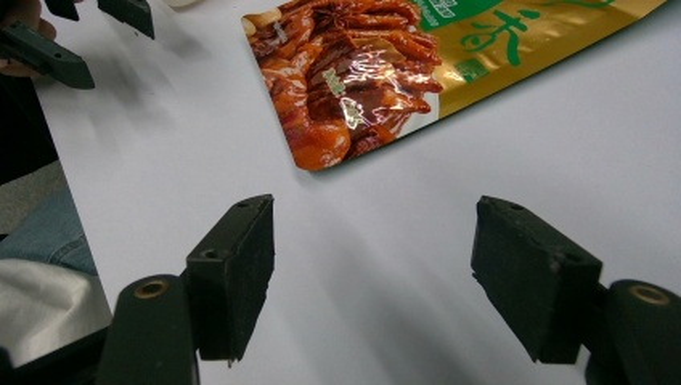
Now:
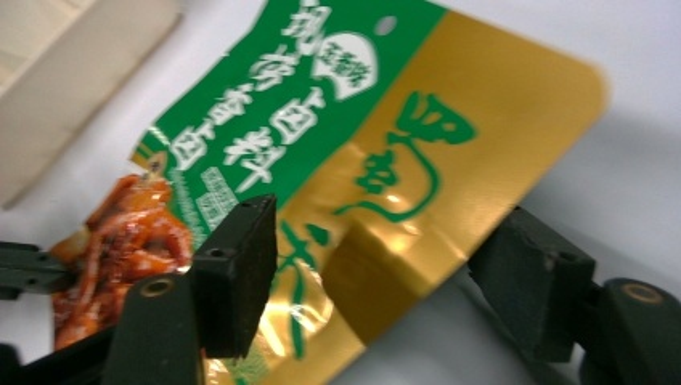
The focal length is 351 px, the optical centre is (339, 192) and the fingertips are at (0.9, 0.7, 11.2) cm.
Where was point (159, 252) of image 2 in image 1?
[388, 14]
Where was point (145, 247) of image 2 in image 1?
[368, 13]
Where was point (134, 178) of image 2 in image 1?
out of view
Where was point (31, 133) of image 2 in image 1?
out of view
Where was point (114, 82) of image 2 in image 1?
out of view
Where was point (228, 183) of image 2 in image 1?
out of view
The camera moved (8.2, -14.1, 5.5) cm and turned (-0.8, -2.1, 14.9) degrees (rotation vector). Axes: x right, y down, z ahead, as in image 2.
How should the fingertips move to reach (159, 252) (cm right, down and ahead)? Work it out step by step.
Same point in image 1: (388, 14)
Lens distortion: small
Without the rotation = (388, 14) rotated by (0.8, 2.1, -14.9) degrees = (353, -1)
Parallax in y = -1 - 252 = -253 px
Pixels from centre = -1 - 192 = -193 px
Depth = (focal length * move down - pixels from centre * move ahead) / parallax = (351 * (-14.1) - (-193) * 5.5) / (-253) = (-4949.1 - (-1061.5)) / (-253) = -3887.6 / (-253) = 15.4 cm
Right of the camera = (x - centre x) * depth / focal length = (159 - 339) * 15.4 / 351 = -7.9 cm
Down from the camera = (y - centre y) * depth / focal length = (252 - 192) * 15.4 / 351 = 2.6 cm
Offset = (right, down, depth) - fingertips = (-7.9, 2.6, 15.4) - (0.9, 0.7, 11.2) = (-8.8, 1.9, 4.2) cm
Between the fingers? no
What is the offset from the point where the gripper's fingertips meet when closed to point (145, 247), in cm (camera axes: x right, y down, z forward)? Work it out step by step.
Same point in image 1: (368, 13)
Lens distortion: small
Without the rotation = (368, 13) rotated by (0.8, 2.1, -14.9) degrees = (333, 3)
Parallax in y = 3 - 247 = -244 px
Pixels from centre = 3 - 192 = -189 px
Depth = (focal length * move down - pixels from centre * move ahead) / parallax = (351 * (-14.1) - (-189) * 5.5) / (-244) = (-4949.1 - (-1039.5)) / (-244) = -3909.6 / (-244) = 16.0 cm
Right of the camera ~ -9.0 cm
Down from the camera ~ 2.6 cm
Offset = (right, down, depth) - fingertips = (-9.0, 2.6, 16.0) - (0.9, 0.7, 11.2) = (-9.9, 1.9, 4.8) cm
Between the fingers? no
